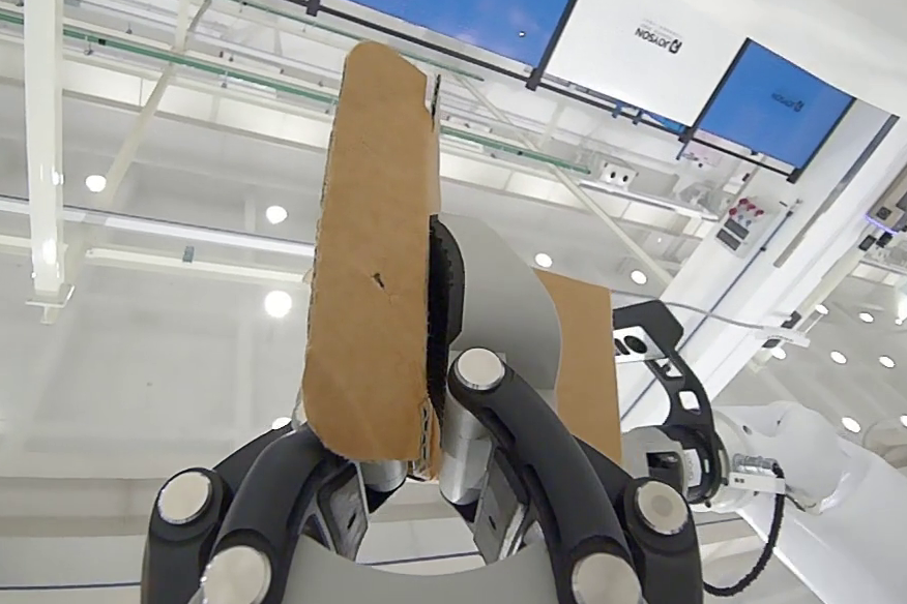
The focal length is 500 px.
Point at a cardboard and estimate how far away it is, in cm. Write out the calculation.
Location: (362, 386)
Edges: (315, 255), (427, 255)
Size in pixels = 427 - 315 = 112 px
Actual size ≈ 2.0 cm
Depth = focal length × actual size / size in pixels = 500 × 2.0 / 112 = 8.9 cm
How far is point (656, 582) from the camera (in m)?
0.063
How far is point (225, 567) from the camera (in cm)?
6.0
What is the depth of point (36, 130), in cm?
273.8
